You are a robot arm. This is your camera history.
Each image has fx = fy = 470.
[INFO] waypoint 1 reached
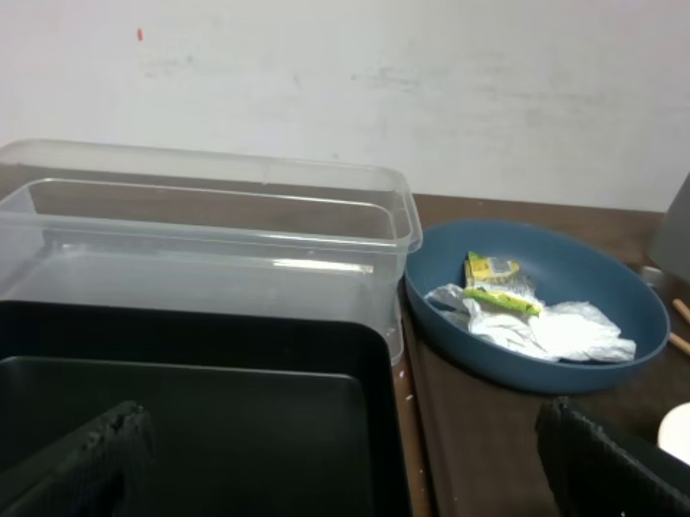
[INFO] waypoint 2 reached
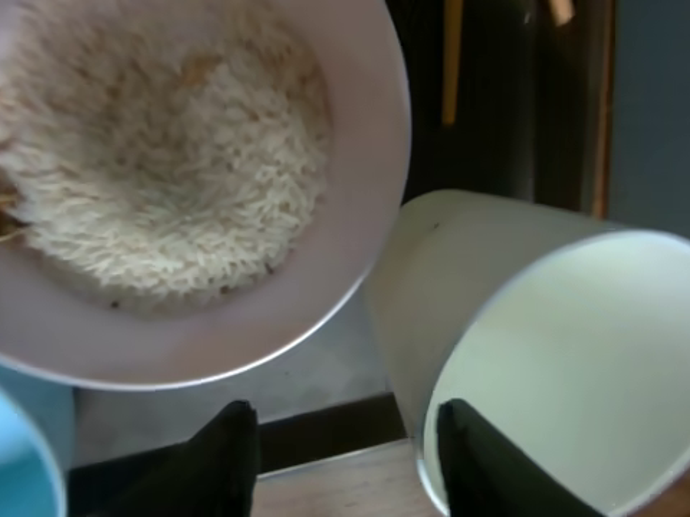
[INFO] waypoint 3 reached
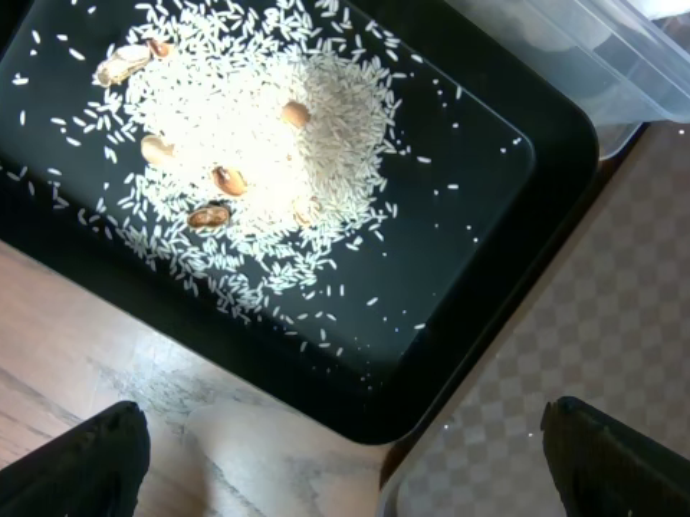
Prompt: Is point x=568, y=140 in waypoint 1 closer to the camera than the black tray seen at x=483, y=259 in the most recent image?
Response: No

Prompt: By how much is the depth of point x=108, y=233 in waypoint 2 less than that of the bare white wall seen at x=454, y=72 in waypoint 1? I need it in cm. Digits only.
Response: 42.4

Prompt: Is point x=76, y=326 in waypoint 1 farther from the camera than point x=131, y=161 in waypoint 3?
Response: Yes

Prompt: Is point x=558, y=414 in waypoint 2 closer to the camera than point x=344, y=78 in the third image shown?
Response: Yes

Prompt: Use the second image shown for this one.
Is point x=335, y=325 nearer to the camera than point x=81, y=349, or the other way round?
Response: point x=81, y=349

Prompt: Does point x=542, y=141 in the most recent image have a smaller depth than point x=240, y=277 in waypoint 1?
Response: Yes

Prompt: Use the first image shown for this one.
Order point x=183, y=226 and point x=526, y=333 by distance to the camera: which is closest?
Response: point x=183, y=226

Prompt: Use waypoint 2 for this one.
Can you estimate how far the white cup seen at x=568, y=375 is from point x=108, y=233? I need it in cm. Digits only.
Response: 13.6

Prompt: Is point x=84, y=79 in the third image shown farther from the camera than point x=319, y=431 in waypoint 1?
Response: No

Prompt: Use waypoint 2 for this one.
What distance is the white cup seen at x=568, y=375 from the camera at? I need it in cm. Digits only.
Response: 13.4

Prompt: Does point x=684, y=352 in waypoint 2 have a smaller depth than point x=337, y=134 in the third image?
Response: Yes

